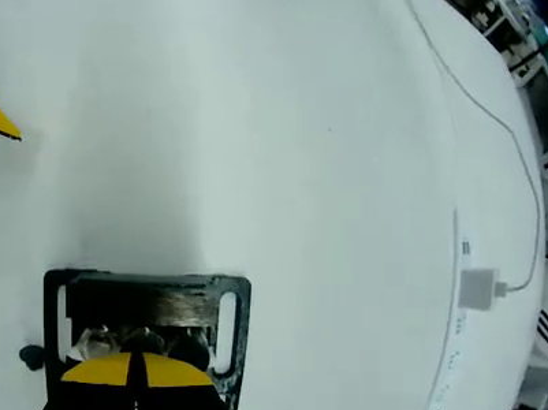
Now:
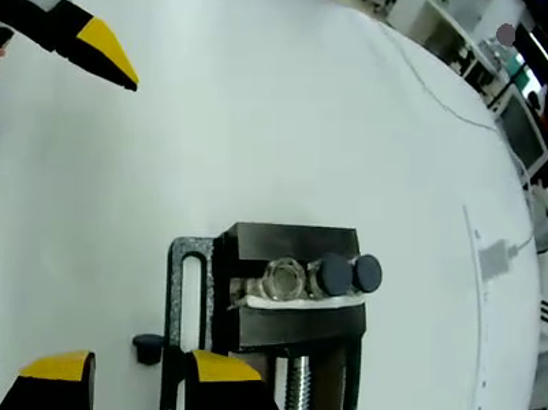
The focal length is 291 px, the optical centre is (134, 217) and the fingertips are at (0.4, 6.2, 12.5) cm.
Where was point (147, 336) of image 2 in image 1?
[30, 348]
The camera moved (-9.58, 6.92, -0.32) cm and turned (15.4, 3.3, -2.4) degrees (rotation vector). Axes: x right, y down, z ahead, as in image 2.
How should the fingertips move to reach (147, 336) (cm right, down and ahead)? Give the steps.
Same point in image 1: (30, 348)
Lens distortion: too large to triangulate
Estimated depth: about 15.2 cm
Right of the camera: about 0.7 cm
Down from the camera: about 6.7 cm
Offset = (right, down, depth) - fingertips = (0.7, 6.7, 15.2) - (0.4, 6.2, 12.5) = (0.3, 0.5, 2.7) cm
Would the fingertips close on that exact spot? no
